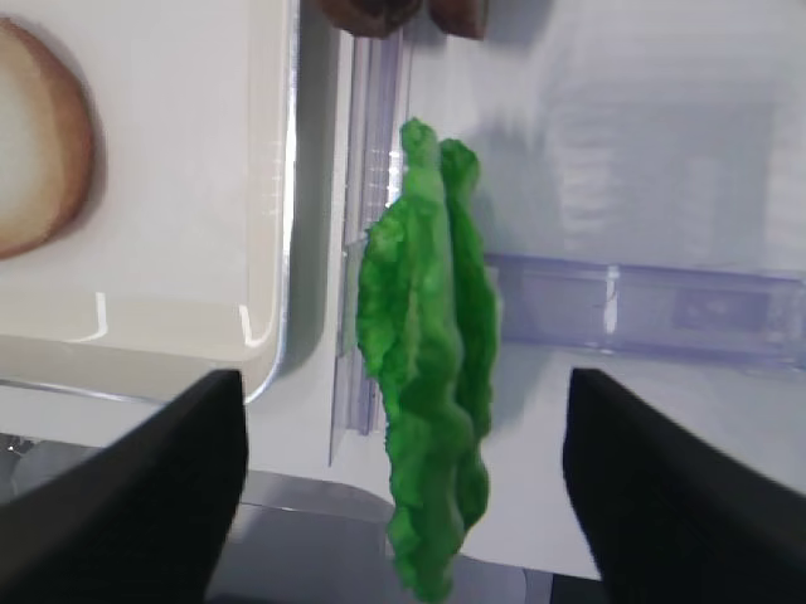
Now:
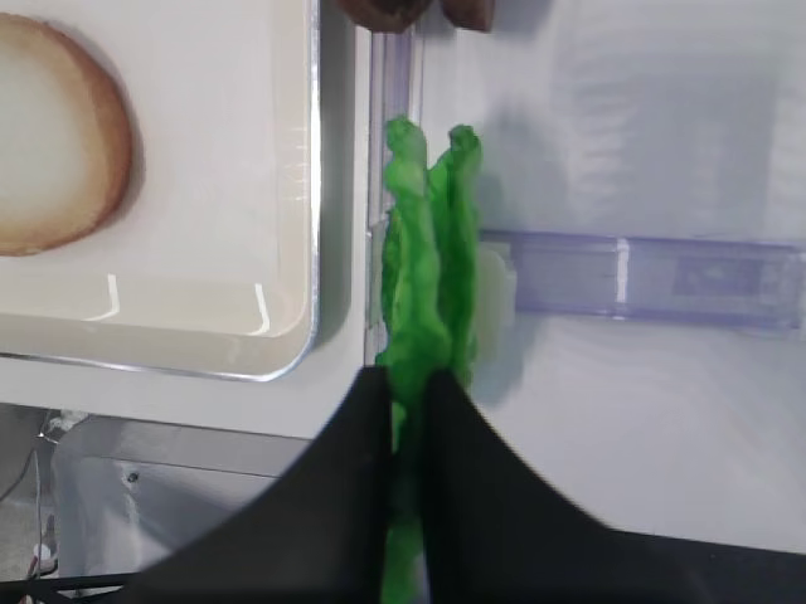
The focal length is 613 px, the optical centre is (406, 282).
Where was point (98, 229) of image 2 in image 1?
[53, 240]
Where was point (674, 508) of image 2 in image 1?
hidden
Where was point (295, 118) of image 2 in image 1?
[271, 127]
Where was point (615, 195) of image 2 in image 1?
[611, 220]
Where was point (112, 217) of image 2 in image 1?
[69, 226]
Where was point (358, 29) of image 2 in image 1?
[342, 35]
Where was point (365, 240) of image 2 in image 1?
[340, 260]
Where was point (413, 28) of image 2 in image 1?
[401, 36]
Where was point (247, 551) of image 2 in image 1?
on the gripper
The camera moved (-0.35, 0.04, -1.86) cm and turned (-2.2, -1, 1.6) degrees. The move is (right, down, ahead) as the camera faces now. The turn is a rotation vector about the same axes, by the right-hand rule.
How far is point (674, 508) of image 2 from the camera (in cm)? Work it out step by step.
Same point in image 1: hidden, so can't triangulate
Depth by eye ≈ 26.7 cm
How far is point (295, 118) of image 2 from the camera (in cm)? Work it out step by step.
Same point in image 1: (271, 127)
Lens distortion: small
With the camera's turn undone = (271, 127) rotated by (2.2, 1, -1.6) degrees = (276, 106)
Parallax in x = 276 - 295 = -19 px
Pixels from centre = 276 - 406 = -130 px
Depth = (focal length × move right - pixels from centre × move ahead) / parallax = (613 × (-0.35) - (-130) × (-1.86)) / (-19) = (-214.55 - 241.8) / (-19) = -456.35 / (-19) = 24.0 cm
